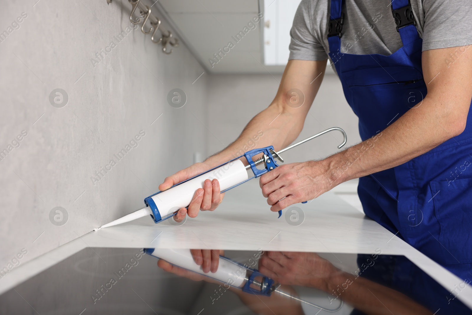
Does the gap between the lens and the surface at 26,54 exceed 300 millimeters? yes
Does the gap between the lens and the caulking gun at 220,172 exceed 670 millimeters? yes
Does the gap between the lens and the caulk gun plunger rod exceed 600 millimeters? yes
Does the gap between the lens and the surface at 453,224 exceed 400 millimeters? yes
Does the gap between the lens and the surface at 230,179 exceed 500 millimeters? yes
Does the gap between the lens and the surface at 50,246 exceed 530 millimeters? yes
